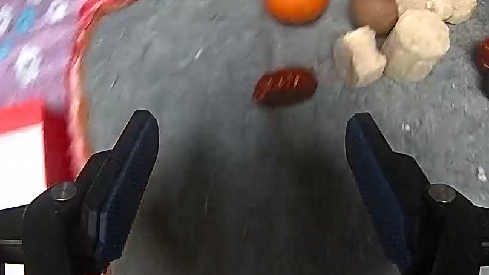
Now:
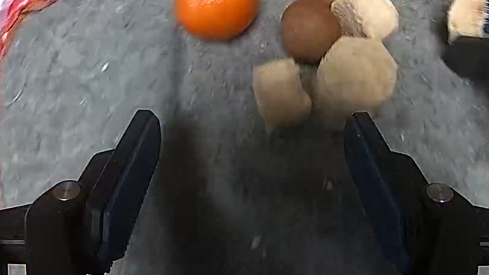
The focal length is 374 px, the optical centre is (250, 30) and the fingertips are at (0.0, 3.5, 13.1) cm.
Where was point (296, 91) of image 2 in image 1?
[378, 54]
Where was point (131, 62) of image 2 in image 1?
[227, 45]
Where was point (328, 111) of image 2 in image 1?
[402, 70]
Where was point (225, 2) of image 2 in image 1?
out of view
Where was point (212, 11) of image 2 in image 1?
out of view
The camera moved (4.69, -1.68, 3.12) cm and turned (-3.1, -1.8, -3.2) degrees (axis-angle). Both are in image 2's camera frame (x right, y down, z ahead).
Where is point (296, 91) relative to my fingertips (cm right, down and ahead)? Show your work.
In image 1: (378, 54)
Lens distortion: small
With the camera's turn undone = (378, 54) rotated by (3.1, 1.8, 3.2) degrees = (390, 41)
Disparity in x = 390 - 296 = 94 px
Pixels from centre = 390 - 250 = 140 px
Depth = (focal length * move right - pixels from centre * move ahead) / disparity = (374 * 4.69 - 140 * 3.12) / 94 = (1754.06 - 436.8) / 94 = 1317.26 / 94 = 14.0 cm
Right of the camera = (x - centre x) * depth / focal length = (296 - 250) * 14.0 / 374 = 1.7 cm
Down from the camera = (y - centre y) * depth / focal length = (91 - 30) * 14.0 / 374 = 2.3 cm
From the fingertips = (right, down, depth) - fingertips = (1.7, 2.3, 14.0) - (0.0, 3.5, 13.1) = (1.7, -1.2, 0.9) cm
Would the fingertips close on that exact spot? maybe
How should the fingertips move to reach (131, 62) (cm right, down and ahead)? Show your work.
In image 1: (227, 45)
Lens distortion: small
With the camera's turn undone = (227, 45) rotated by (3.1, 1.8, 3.2) degrees = (239, 24)
Disparity in x = 239 - 131 = 108 px
Pixels from centre = 239 - 250 = -11 px
Depth = (focal length * move right - pixels from centre * move ahead) / disparity = (374 * 4.69 - (-11) * 3.12) / 108 = (1754.06 - (-34.32)) / 108 = 1788.38 / 108 = 16.6 cm
Right of the camera ≈ -5.5 cm
Down from the camera ≈ 1.4 cm
From the fingertips = (right, down, depth) - fingertips = (-5.5, 1.4, 16.6) - (0.0, 3.5, 13.1) = (-5.5, -2.1, 3.5) cm
Would the fingertips close on that exact spot? no
